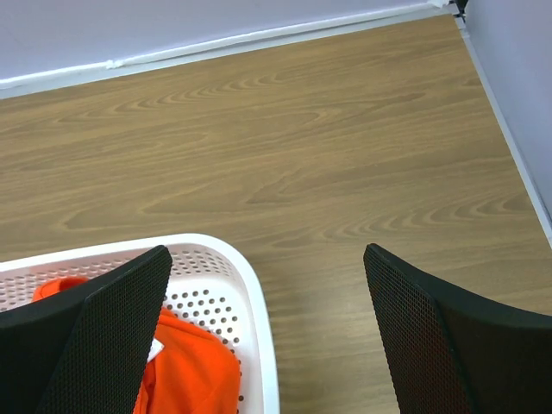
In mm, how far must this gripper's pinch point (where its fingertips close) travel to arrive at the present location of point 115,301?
65

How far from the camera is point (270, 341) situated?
266 millimetres

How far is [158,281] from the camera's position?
0.135 meters

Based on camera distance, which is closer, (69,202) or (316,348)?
(316,348)

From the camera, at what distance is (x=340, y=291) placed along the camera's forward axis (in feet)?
1.163

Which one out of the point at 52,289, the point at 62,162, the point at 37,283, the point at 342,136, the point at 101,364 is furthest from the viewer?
the point at 62,162

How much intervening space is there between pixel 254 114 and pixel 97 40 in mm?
278

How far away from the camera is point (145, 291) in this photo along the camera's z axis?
123 mm

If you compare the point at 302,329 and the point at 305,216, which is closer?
the point at 302,329

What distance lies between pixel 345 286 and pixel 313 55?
1.068 ft

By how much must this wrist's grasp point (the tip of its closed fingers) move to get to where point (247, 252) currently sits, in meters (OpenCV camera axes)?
(-0.029, 0.029, 0.236)

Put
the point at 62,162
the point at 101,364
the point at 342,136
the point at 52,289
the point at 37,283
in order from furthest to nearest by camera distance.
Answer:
the point at 62,162
the point at 342,136
the point at 37,283
the point at 52,289
the point at 101,364

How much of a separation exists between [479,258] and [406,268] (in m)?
0.290

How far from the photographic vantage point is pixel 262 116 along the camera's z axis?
0.453 meters

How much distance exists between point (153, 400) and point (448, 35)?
0.551 metres

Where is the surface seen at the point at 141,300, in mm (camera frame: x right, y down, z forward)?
(-48, 32, 118)

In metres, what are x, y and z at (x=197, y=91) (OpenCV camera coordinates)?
(-0.116, -0.169, 0.487)

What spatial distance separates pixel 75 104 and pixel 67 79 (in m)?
0.062

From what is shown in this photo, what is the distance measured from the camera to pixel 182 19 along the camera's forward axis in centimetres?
49.1

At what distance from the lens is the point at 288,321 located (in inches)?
13.82

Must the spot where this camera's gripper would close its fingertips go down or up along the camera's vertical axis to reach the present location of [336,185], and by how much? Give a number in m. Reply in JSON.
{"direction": "up", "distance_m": 0.047}

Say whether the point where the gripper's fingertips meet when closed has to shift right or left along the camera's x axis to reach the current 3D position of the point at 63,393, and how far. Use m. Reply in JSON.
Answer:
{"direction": "left", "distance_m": 0.044}

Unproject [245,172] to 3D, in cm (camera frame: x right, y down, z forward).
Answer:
(-4.0, -4.7, 42.5)

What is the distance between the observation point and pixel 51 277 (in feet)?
1.131

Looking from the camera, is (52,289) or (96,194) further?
(96,194)

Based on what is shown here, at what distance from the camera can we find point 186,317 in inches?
14.29

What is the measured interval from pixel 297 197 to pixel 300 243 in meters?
0.057
